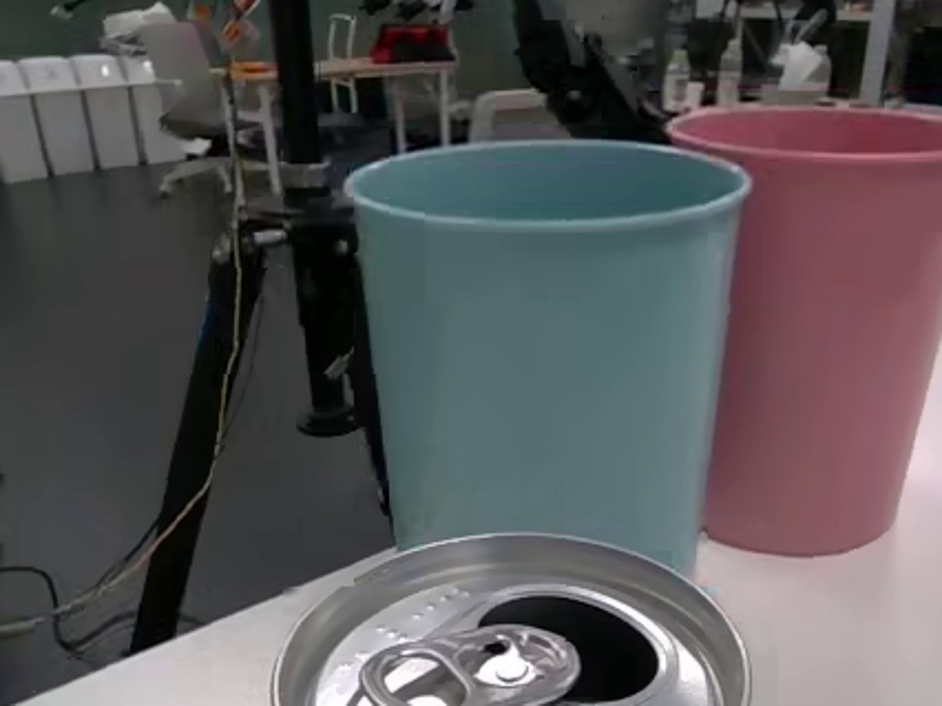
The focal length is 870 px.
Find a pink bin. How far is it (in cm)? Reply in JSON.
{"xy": [845, 271], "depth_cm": 40.8}
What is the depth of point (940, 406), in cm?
66.1
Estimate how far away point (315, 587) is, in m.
0.472
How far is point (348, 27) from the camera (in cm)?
632.4
